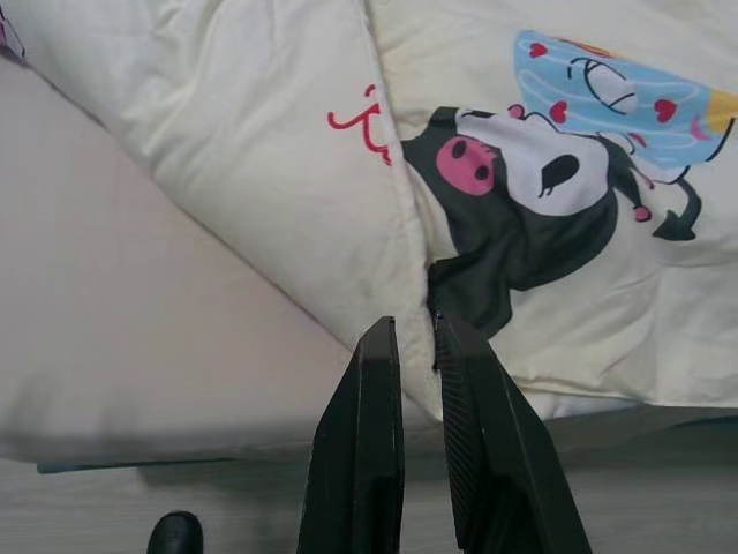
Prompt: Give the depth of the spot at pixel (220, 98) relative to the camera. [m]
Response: Roughly 0.281m

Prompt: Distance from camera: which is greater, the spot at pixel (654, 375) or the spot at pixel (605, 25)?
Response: The spot at pixel (605, 25)

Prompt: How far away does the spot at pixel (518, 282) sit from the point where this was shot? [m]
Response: Roughly 0.262m

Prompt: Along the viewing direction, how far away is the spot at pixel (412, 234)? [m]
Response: Roughly 0.260m

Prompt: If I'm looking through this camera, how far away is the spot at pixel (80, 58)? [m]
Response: Roughly 0.296m

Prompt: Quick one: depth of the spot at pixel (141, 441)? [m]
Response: Roughly 0.300m

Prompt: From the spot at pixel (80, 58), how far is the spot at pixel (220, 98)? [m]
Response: Roughly 0.101m

